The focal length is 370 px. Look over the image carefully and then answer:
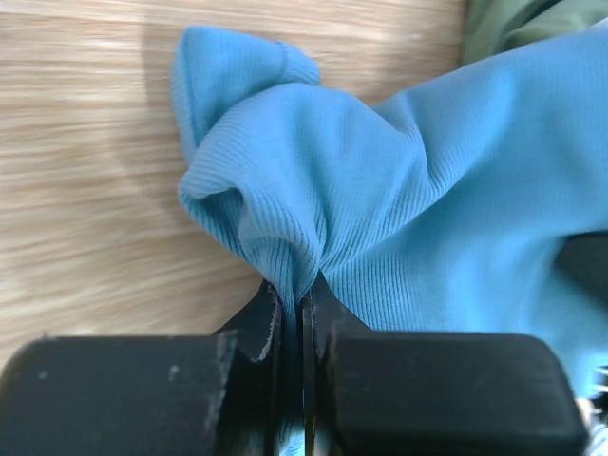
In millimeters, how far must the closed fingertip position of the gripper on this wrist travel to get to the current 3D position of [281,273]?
32

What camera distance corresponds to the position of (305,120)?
0.12 metres

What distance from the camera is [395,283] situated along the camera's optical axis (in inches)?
5.62

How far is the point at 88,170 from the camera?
11.3cm

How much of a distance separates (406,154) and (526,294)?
7.5 cm

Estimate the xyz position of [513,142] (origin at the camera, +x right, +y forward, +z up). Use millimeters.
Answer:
(73, 129, 31)

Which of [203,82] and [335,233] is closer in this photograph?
[203,82]

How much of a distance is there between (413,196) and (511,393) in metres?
0.10

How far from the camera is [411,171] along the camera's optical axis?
13.0 cm

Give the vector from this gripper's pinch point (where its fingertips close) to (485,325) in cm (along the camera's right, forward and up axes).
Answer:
(7.7, 0.1, -2.1)

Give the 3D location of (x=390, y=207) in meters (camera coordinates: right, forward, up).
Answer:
(0.030, 0.132, 0.008)

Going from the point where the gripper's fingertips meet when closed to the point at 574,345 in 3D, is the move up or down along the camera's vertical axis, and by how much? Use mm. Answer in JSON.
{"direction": "down", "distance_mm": 27}

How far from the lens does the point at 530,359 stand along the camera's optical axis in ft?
0.11

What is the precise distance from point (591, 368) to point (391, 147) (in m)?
0.12

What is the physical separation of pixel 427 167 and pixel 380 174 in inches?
0.72

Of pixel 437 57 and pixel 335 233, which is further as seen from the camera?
pixel 437 57

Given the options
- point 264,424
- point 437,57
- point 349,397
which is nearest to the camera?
point 349,397

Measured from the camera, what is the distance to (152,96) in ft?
0.38

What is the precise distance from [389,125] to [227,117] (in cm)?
5.7

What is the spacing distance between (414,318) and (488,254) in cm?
3.7

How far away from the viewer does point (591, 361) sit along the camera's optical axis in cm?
14.5

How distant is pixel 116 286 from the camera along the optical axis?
126 millimetres

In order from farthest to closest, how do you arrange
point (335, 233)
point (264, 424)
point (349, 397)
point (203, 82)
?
point (335, 233) > point (203, 82) > point (264, 424) > point (349, 397)

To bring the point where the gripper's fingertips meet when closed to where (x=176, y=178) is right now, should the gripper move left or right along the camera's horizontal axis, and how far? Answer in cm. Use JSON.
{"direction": "left", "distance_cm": 4.1}

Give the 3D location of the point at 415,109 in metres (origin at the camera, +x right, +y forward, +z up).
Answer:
(0.041, 0.137, 0.044)

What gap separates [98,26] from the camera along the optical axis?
0.344ft

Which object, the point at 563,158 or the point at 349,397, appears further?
the point at 563,158
